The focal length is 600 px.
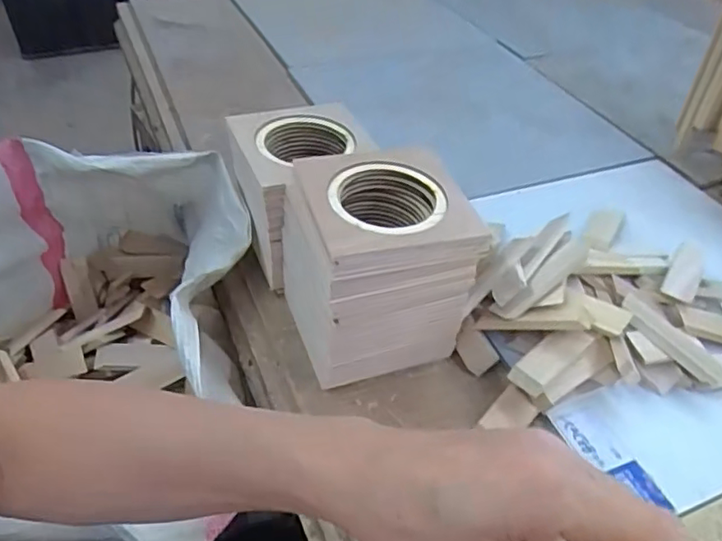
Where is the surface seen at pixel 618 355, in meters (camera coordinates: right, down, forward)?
(0.213, 0.070, 0.498)

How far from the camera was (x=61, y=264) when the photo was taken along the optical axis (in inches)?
29.06

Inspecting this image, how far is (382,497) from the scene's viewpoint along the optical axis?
0.217 metres

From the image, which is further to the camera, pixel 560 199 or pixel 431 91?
pixel 431 91

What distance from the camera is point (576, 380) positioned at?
0.512 metres

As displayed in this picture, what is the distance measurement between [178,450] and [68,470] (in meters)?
0.063

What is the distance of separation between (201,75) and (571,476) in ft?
3.154

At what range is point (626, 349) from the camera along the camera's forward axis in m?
0.501

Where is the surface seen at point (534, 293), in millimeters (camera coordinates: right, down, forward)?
(150, 20, 521)

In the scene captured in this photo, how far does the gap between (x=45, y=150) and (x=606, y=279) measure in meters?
0.545

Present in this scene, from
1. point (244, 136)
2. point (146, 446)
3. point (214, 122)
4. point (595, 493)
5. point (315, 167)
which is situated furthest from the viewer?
point (214, 122)

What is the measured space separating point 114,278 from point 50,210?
0.502ft

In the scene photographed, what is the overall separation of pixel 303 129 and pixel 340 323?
0.776 ft

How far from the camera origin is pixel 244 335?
59.8cm

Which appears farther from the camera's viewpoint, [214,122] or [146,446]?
[214,122]

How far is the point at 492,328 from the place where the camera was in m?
0.533

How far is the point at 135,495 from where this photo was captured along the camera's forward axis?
0.282 metres

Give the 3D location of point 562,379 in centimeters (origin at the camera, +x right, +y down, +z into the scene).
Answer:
(16.8, 9.1, 50.3)

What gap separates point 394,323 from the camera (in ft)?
1.606

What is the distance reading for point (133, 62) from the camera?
1.116 metres

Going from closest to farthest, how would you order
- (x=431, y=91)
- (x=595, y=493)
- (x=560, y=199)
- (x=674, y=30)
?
(x=595, y=493), (x=560, y=199), (x=431, y=91), (x=674, y=30)

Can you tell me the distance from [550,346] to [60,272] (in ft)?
1.924

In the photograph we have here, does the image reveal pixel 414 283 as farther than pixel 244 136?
No
